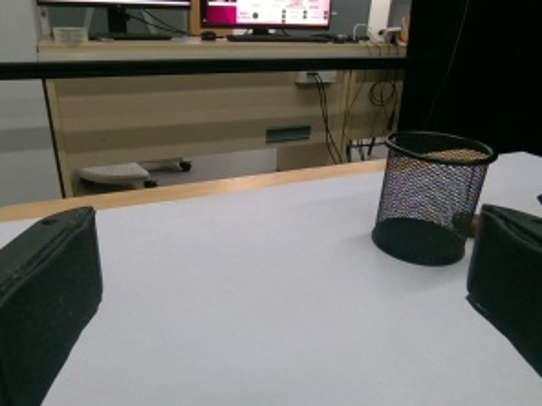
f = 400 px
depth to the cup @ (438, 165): 30.6 cm
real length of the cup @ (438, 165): 12.5 cm
